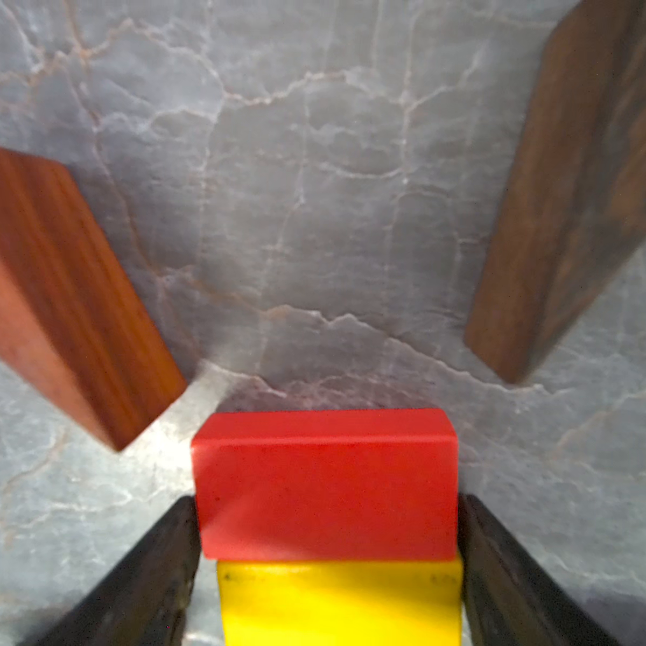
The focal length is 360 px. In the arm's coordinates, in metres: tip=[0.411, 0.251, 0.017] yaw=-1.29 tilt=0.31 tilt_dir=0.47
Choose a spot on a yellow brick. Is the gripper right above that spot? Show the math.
Yellow brick: at (341, 604)
Going straight down, the gripper lands at: (322, 523)
Gap right in the picture: about 0.005 m
Gap up in the picture: about -0.010 m
Picture right, in the arm's axes = (cos(yaw), sin(yaw)) = (cos(-1.29), sin(-1.29)) = (0.277, -0.961)
Picture up, in the arm's axes = (-sin(yaw), cos(yaw)) = (0.961, 0.277)
Move = gap right * picture right + gap up * picture up = 0.005 * (0.277, -0.961) + (-0.010) * (0.961, 0.277) = (-0.008, -0.008) m
New position = tip + move = (0.411, 0.251) + (-0.008, -0.008) = (0.403, 0.243) m
Length of the move = sqrt((-0.008)^2 + (-0.008)^2) = 0.011 m
Lined up (within 0.02 m)? 0.011 < 0.02, so yes
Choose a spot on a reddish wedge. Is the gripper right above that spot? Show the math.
Reddish wedge: at (11, 279)
Going straight down, the gripper lands at: (322, 523)
Gap right in the picture: about -0.053 m
Gap up in the picture: about 0.061 m
Picture right, in the arm's axes = (cos(yaw), sin(yaw)) = (cos(-1.29), sin(-1.29)) = (0.277, -0.961)
Picture up, in the arm's axes = (-sin(yaw), cos(yaw)) = (0.961, 0.277)
Move = gap right * picture right + gap up * picture up = -0.053 * (0.277, -0.961) + 0.061 * (0.961, 0.277) = (0.044, 0.068) m
New position = tip + move = (0.411, 0.251) + (0.044, 0.068) = (0.455, 0.319) m
Length of the move = sqrt(0.044^2 + 0.068^2) = 0.081 m
Lined up (within 0.02 m)? 0.081 >= 0.02, so no
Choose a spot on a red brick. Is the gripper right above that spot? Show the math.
Red brick: at (324, 481)
Going straight down, the gripper lands at: (322, 523)
Gap right in the picture: about 0.001 m
Gap up in the picture: about 0.019 m
Picture right, in the arm's axes = (cos(yaw), sin(yaw)) = (cos(-1.29), sin(-1.29)) = (0.277, -0.961)
Picture up, in the arm's axes = (-sin(yaw), cos(yaw)) = (0.961, 0.277)
Move = gap right * picture right + gap up * picture up = 0.001 * (0.277, -0.961) + 0.019 * (0.961, 0.277) = (0.019, 0.004) m
New position = tip + move = (0.411, 0.251) + (0.019, 0.004) = (0.430, 0.255) m
Length of the move = sqrt(0.019^2 + 0.004^2) = 0.019 m
Lined up (within 0.02 m)? 0.019 < 0.02, so yes
